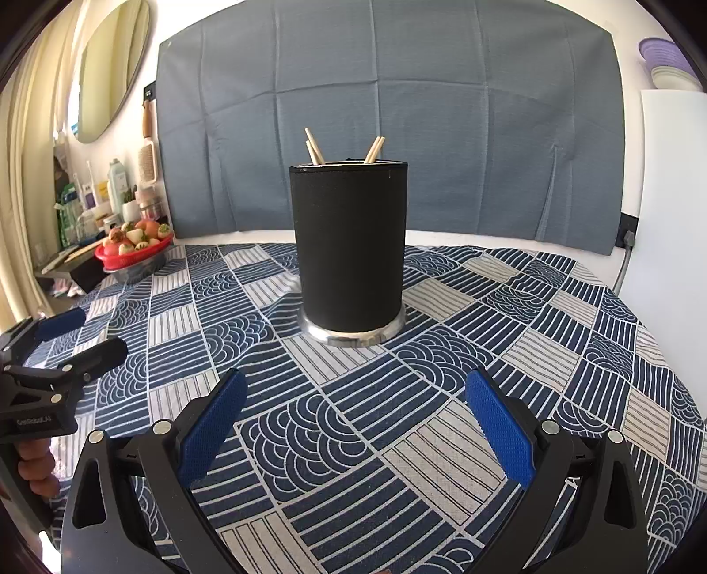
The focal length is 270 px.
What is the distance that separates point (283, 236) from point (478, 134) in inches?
17.50

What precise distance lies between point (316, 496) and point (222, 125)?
0.66 m

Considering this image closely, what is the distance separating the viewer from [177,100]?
1.452 feet

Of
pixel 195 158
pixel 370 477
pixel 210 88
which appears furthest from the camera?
pixel 195 158

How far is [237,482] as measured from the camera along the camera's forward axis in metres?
0.13

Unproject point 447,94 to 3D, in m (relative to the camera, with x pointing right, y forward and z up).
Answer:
(0.174, 0.377, 0.366)

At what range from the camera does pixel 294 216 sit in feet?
0.71

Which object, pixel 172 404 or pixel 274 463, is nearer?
pixel 274 463

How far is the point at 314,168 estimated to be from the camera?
0.18m

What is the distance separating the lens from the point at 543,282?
349mm

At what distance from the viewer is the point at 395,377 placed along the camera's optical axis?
8.48 inches

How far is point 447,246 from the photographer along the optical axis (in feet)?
1.51

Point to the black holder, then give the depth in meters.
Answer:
(348, 251), 0.214 meters

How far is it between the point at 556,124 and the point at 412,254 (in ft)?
1.39

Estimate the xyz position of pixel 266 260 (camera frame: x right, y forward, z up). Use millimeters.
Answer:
(-146, 446, 58)

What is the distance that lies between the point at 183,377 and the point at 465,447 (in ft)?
0.80

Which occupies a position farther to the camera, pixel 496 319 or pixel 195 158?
pixel 195 158

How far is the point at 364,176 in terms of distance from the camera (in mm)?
187
